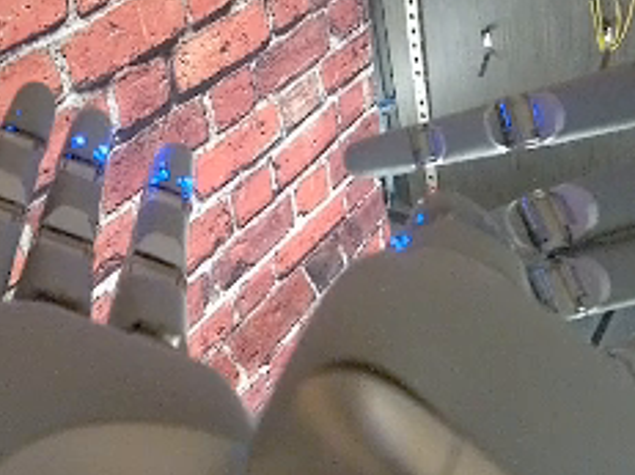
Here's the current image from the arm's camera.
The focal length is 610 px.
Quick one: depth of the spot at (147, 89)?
Maybe 0.661 m.

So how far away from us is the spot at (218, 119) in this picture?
The camera is 0.776 m from the spot at (218, 119).

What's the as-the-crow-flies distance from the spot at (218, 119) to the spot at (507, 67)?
About 1.480 m, straight-line.

